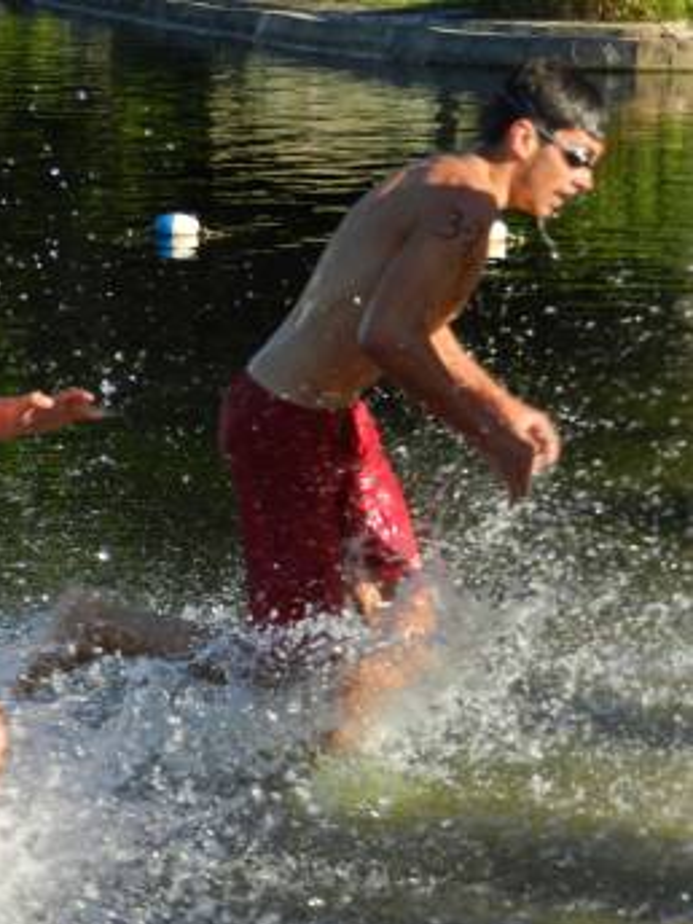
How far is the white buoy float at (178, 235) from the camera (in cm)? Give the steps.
Opposite edges: (153, 235), (202, 235)
Physical size ≈ 28.8 cm
Size in the image = 202 - 153 = 49 px
Focal length ≈ 5580 px
Distance from the camera = focal length × physical size / size in the image = 5580 × 28.8 / 49 = 3279.7 cm
